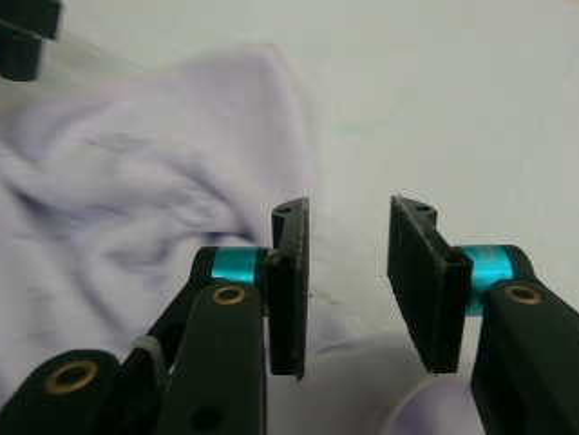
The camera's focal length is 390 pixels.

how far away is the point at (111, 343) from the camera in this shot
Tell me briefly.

It's about 17.1 centimetres away.

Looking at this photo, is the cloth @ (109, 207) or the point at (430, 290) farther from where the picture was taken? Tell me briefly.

The cloth @ (109, 207), I'd say.

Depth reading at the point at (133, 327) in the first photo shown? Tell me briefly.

Its depth is about 17.4 centimetres.

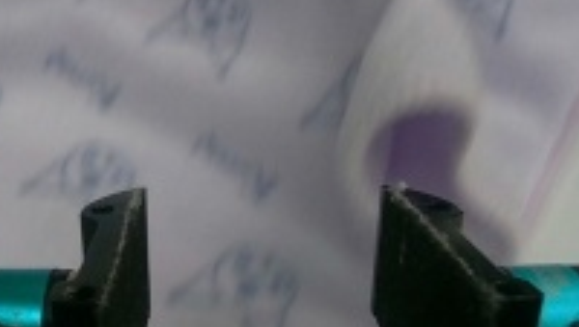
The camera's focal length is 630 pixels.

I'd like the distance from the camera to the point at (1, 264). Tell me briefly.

Approximately 14.9 centimetres.

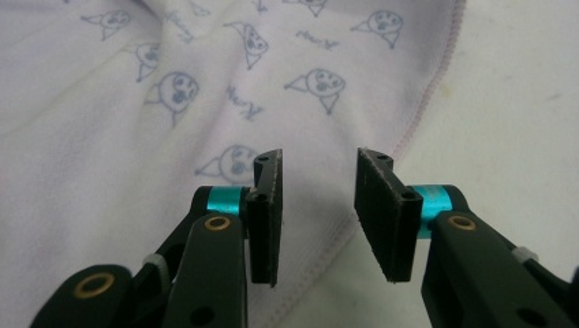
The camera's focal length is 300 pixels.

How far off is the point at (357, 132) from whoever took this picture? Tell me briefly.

Its depth is about 12.0 centimetres.

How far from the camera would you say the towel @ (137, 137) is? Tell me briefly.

The camera is 12.5 centimetres from the towel @ (137, 137).

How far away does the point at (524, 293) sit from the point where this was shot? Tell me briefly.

It's roughly 4.8 centimetres from the lens.

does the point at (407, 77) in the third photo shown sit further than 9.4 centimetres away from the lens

yes

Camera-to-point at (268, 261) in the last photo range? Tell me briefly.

Depth: 7.3 centimetres.

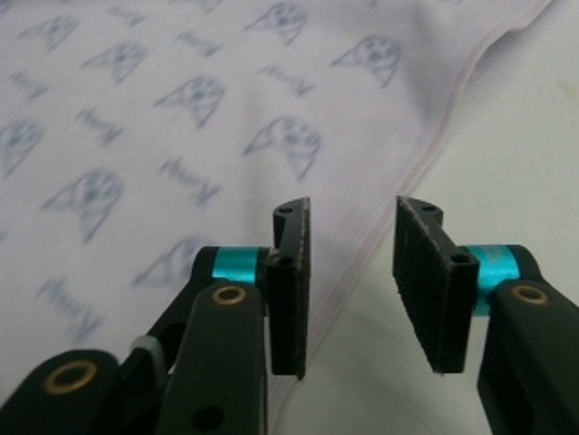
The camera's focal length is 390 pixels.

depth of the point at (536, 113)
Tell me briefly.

I'd estimate 14.6 centimetres.

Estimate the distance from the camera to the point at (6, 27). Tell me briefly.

22.4 centimetres or so.

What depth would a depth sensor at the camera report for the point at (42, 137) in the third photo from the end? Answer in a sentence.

The point at (42, 137) in the third photo from the end sits about 17.6 centimetres away.

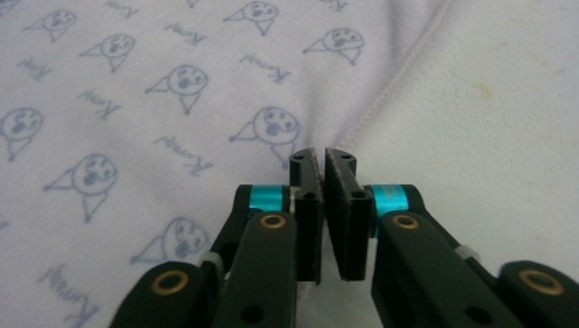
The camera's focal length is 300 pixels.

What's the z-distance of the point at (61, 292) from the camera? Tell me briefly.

10.2 centimetres.

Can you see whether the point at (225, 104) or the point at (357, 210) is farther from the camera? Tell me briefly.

I think the point at (225, 104).

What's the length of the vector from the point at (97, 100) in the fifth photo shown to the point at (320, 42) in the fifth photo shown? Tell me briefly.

They're about 11.2 centimetres apart.

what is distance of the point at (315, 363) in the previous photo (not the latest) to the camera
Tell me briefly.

Depth: 11.0 centimetres.

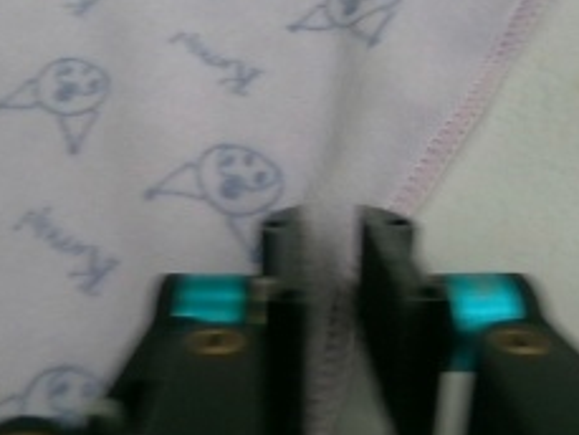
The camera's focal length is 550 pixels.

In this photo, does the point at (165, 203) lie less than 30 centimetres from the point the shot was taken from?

yes

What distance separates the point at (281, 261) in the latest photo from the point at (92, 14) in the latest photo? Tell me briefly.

About 10.8 centimetres.

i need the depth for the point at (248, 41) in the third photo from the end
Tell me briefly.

Around 19.0 centimetres.

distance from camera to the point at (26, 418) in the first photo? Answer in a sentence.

The point at (26, 418) in the first photo sits about 4.9 centimetres away.

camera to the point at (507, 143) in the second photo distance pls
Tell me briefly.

About 18.9 centimetres.

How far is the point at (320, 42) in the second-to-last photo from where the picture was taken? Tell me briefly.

I'd estimate 15.2 centimetres.

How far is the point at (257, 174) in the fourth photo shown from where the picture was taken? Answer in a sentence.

The camera is 14.7 centimetres from the point at (257, 174) in the fourth photo shown.

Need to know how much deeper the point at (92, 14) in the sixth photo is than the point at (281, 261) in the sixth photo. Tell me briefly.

It's 7.0 centimetres deeper.

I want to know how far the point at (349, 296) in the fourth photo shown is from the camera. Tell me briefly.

Around 11.8 centimetres.

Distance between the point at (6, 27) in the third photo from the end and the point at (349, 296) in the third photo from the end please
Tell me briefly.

Somewhere around 24.0 centimetres.

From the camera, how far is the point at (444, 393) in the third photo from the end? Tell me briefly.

About 10.1 centimetres.

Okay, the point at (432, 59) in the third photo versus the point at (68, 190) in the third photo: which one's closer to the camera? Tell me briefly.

It's the point at (68, 190) in the third photo.

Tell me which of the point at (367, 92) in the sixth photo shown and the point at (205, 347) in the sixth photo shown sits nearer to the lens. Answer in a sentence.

Pretty sure it's the point at (205, 347) in the sixth photo shown.

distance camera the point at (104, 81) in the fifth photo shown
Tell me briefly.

It's roughly 14.5 centimetres from the lens.

